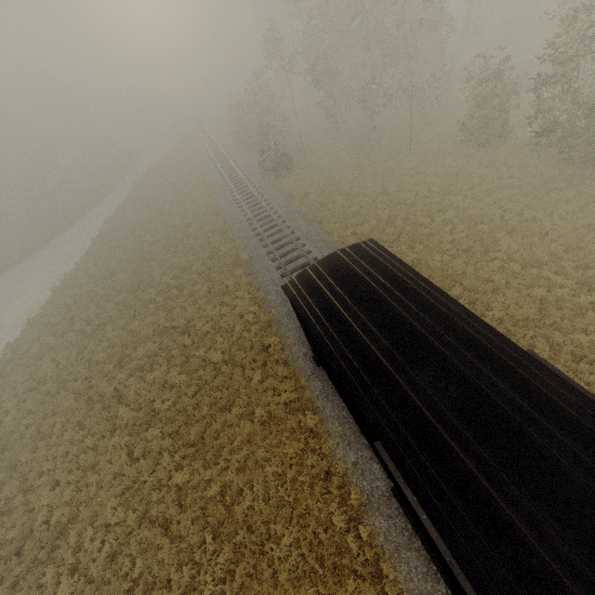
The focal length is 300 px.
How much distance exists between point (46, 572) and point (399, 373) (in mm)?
14183

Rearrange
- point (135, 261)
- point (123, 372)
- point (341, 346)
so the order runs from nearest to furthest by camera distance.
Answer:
point (341, 346), point (123, 372), point (135, 261)

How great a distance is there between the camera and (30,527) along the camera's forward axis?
12023mm

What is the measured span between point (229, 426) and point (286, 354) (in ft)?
13.1

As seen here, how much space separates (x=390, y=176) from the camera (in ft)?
76.8

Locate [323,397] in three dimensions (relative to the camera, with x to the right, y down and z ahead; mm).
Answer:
(1062, 4005, 11922)

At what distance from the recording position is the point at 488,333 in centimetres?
641

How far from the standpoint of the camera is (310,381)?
12.6 m

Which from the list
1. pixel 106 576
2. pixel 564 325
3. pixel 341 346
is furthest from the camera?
pixel 564 325

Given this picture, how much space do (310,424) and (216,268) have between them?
13949 mm

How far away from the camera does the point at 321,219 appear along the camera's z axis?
21922 millimetres

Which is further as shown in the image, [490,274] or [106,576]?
[490,274]

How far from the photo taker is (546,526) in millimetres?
4078

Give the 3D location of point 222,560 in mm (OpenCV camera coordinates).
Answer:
(-2329, 8173, 9258)

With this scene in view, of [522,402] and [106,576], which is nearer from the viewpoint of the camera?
[522,402]

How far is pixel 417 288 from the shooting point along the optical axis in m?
7.77

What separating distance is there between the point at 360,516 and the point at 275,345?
778 centimetres

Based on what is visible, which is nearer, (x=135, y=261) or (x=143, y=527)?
(x=143, y=527)

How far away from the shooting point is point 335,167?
1062 inches

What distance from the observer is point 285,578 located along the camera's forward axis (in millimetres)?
8648
